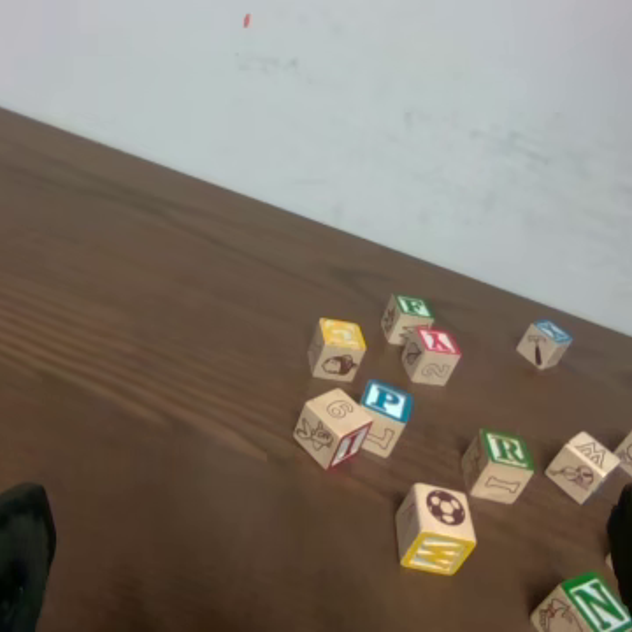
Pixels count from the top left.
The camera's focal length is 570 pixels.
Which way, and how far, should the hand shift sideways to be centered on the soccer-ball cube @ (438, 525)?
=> Right 5.4 centimetres.
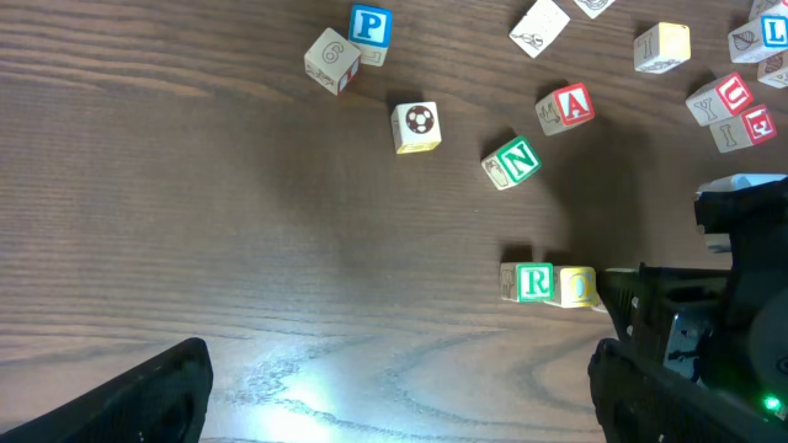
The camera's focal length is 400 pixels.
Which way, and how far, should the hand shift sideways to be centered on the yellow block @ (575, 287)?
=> Right 13.8 centimetres.
